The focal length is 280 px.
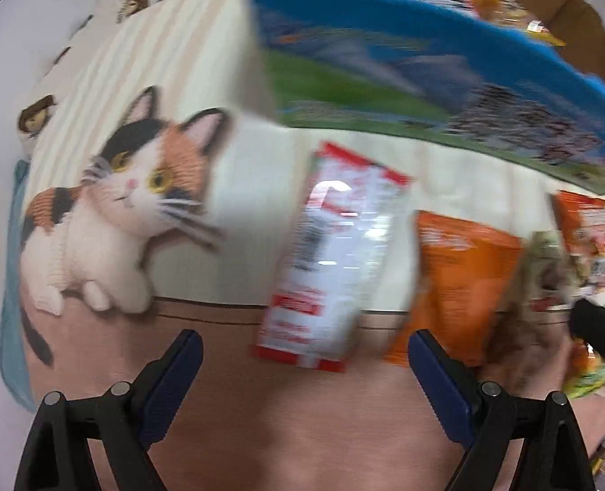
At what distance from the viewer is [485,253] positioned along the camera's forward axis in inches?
6.22

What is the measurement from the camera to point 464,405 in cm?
6.0

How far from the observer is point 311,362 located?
16.5 cm

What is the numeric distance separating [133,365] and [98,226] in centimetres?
10.9

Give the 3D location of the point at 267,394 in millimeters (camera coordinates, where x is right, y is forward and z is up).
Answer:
(-23, 163, -99)

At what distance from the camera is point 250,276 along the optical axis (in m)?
0.17

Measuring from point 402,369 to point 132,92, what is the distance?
314 millimetres

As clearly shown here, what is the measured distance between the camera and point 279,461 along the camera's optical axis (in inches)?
6.17

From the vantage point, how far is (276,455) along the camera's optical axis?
0.515 ft

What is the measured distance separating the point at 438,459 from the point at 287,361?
155 mm

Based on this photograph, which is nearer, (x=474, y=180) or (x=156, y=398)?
(x=156, y=398)

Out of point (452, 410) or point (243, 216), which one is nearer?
point (452, 410)

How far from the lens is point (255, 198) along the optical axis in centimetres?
17.5

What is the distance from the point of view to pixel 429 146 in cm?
17.2

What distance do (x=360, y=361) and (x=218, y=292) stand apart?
104 millimetres

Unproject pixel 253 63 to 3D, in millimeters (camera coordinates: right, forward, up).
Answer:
(-39, 180, 144)

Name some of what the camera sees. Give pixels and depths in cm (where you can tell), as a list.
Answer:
- blanket (195, 98): 18.0 cm
- red-and-white packet (329, 263): 16.6 cm
- cardboard box (445, 85)
- orange packet (459, 290)
